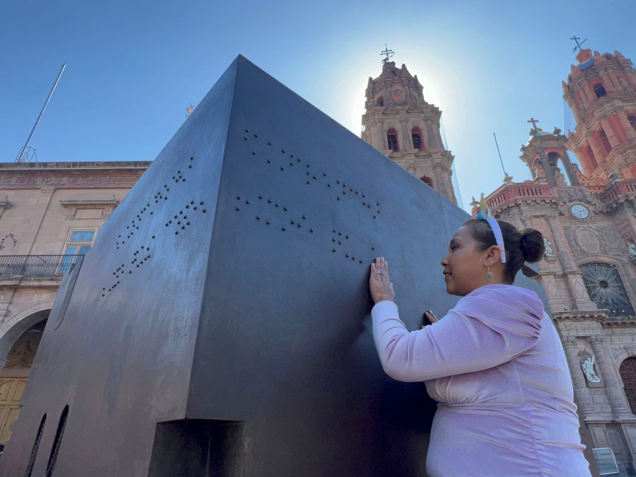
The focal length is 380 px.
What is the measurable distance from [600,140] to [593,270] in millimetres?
15386

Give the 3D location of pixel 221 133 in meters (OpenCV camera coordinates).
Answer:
(-0.41, -0.44, 1.62)

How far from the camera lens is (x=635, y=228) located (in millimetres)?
19969

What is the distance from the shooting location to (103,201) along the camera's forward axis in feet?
52.5

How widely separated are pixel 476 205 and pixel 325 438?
24.5 meters

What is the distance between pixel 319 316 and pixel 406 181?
136 cm

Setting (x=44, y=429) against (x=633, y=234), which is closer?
(x=44, y=429)

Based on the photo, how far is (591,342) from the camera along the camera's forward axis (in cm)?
1668

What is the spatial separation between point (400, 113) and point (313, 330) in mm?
27701

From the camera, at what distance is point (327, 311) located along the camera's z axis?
1.48 m

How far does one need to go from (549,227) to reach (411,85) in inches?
635

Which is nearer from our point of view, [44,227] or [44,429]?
[44,429]

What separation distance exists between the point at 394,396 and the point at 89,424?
1.23 metres

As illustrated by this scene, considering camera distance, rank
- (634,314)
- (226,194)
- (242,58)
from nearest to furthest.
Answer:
(226,194) < (242,58) < (634,314)

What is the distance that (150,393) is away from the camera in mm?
1233

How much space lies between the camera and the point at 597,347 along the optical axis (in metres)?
16.5

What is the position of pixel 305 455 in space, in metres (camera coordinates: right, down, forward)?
(-0.04, 0.68, 1.19)

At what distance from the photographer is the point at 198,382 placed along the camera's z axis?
3.52ft

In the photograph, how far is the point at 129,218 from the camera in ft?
8.06

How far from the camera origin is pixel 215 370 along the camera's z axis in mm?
1122

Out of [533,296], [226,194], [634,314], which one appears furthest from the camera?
[634,314]

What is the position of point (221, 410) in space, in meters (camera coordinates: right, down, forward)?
(-0.27, 0.49, 1.09)

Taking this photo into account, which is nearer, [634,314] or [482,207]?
[482,207]
